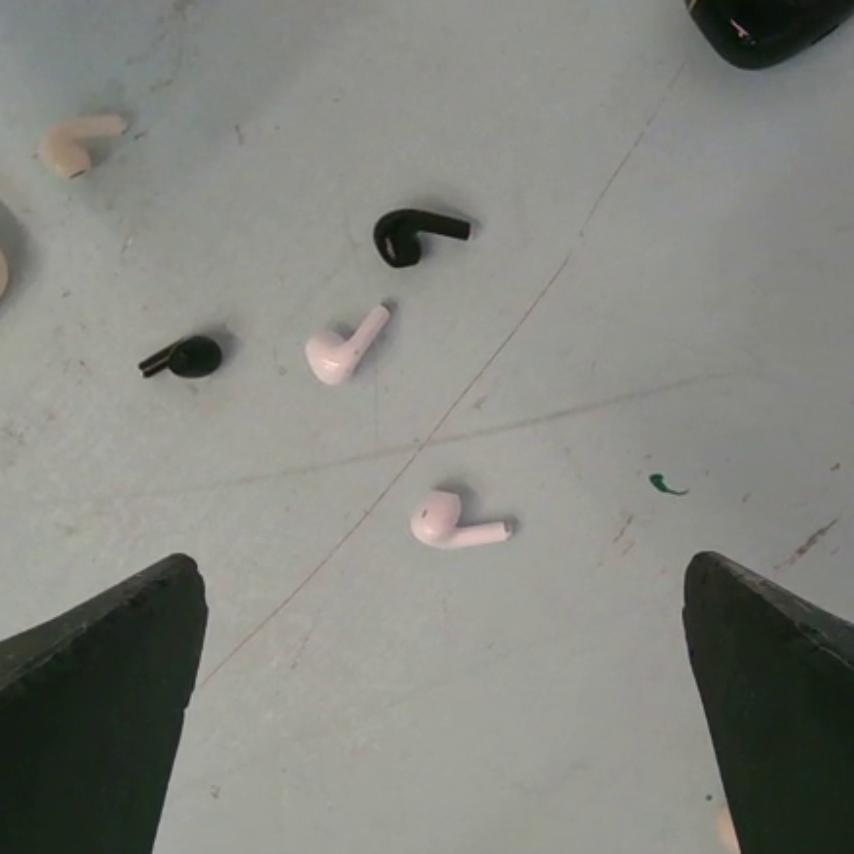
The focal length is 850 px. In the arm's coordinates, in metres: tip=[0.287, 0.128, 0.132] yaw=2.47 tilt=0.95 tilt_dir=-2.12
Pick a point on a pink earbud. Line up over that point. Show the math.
Pink earbud: at (438, 532)
Spot straight below the gripper: (508, 547)
Offset right in the picture ~ -0.021 m
Offset up in the picture ~ 0.005 m
Picture right, in the arm's axes = (cos(yaw), sin(yaw)) = (cos(2.47), sin(2.47)) = (-0.783, 0.622)
Picture up, in the arm's axes = (-sin(yaw), cos(yaw)) = (-0.622, -0.783)
Move = offset right * picture right + offset up * picture up = -0.021 * (-0.783, 0.622) + 0.005 * (-0.622, -0.783) = (0.013, -0.017) m
Goal = tip + move = (0.287, 0.128) + (0.013, -0.017) = (0.300, 0.111) m
Length of the move = sqrt(0.013**2 + (-0.017)**2) = 0.021 m
Lined up before the move (within 0.02 m)? 0.021 >= 0.02, so no
